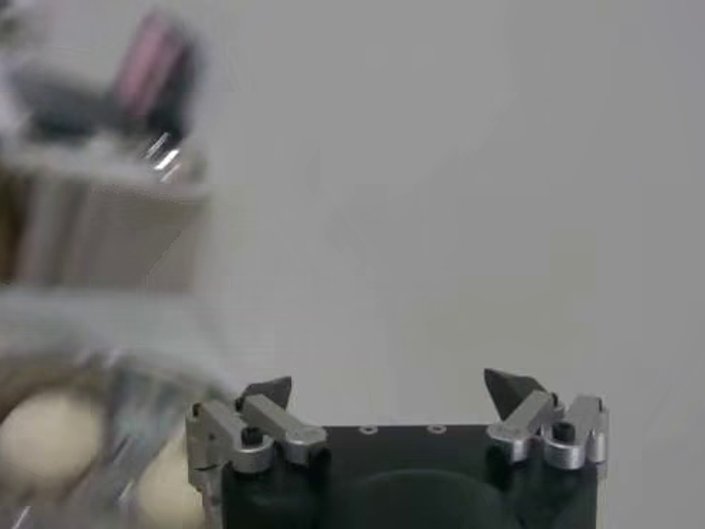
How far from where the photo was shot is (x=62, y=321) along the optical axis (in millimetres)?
778

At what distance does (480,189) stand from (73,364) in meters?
0.444

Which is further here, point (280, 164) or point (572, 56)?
point (280, 164)

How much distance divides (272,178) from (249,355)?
311mm

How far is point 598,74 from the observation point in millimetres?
442

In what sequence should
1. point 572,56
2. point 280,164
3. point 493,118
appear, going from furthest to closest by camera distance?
point 280,164
point 493,118
point 572,56

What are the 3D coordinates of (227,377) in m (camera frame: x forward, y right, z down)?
(0.819, -0.215, 0.194)

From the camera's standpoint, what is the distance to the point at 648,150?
408 millimetres

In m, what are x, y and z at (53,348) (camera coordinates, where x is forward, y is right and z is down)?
(0.718, -0.447, 0.126)

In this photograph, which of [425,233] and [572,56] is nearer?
[572,56]

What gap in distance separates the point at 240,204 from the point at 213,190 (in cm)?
11.3

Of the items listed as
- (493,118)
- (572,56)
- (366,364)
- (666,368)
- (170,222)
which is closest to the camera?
(666,368)

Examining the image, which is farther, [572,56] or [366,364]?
[366,364]

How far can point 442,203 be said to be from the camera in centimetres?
56.5

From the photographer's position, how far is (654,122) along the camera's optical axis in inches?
15.97

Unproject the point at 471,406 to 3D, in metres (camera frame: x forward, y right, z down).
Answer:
(0.516, 0.132, 0.156)

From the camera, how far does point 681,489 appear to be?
0.372 meters

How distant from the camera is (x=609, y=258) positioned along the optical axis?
42.6 cm

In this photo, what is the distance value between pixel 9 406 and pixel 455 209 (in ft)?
1.562

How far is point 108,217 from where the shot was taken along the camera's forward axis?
4.520 feet

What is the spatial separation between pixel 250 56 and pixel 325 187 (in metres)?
0.356

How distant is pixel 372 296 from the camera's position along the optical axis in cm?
63.9

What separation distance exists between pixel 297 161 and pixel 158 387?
435 millimetres
